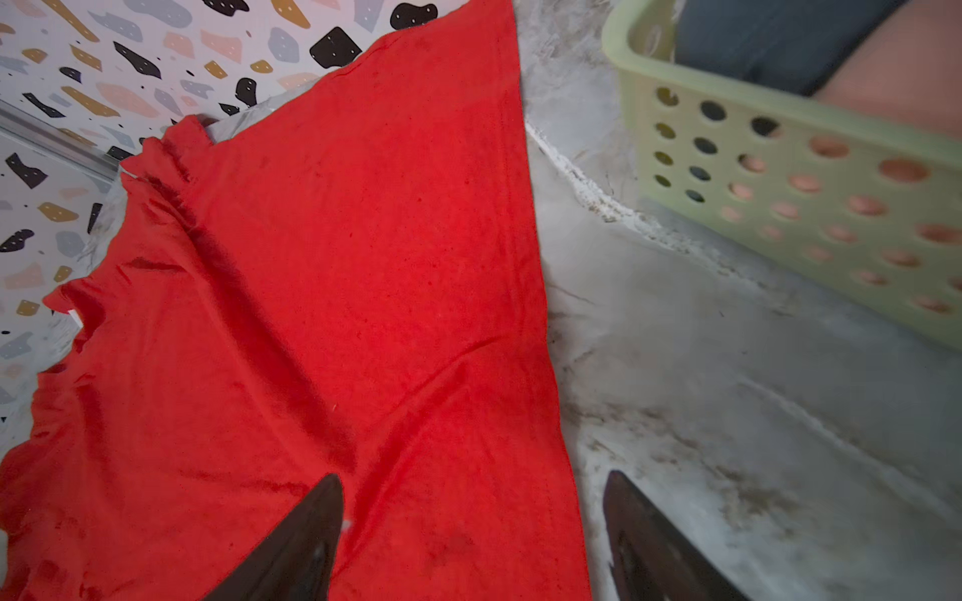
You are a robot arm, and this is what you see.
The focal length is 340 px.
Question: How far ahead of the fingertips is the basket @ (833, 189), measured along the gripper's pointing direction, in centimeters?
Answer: 3.9 cm

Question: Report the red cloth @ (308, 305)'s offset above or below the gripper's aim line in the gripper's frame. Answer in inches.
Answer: Down by 1.3 in

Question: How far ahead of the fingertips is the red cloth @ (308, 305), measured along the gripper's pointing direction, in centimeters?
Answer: 16.4 cm

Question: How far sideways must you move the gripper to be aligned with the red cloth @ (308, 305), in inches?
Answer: Left by 4.8 in

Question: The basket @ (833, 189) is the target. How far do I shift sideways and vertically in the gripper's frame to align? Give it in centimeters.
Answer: Right by 10.8 cm; up by 6.9 cm

